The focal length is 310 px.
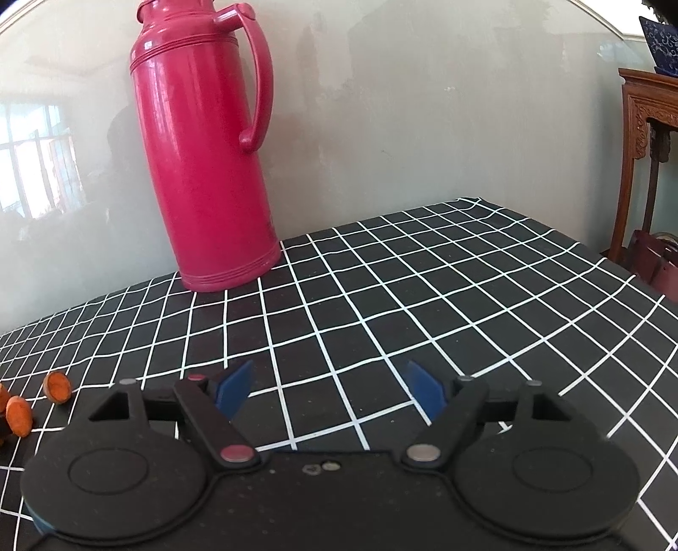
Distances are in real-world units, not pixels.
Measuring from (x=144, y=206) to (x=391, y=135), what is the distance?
0.380m

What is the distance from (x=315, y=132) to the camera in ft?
1.342

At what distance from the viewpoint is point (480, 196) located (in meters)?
0.528

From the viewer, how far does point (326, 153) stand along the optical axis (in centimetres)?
42.6

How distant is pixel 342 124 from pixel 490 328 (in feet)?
1.132

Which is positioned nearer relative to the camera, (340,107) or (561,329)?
(561,329)

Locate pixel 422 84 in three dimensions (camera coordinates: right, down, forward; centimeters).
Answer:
(14.3, -32.2, 41.3)

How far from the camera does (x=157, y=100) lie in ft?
0.802

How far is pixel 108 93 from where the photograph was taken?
0.291 meters

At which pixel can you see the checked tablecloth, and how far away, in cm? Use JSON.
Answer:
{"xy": [424, 297], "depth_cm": 27.4}

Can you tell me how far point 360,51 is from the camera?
1.207 ft

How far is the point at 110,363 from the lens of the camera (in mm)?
245

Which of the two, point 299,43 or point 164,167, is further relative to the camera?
point 299,43

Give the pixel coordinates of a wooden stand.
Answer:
[640,133]

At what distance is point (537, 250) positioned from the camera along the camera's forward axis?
31.4cm

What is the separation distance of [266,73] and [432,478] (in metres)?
0.323

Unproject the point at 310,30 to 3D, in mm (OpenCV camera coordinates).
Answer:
(-31, -362, 335)

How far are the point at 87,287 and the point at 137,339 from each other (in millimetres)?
231

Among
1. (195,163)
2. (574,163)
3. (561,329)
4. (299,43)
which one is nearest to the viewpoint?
(561,329)
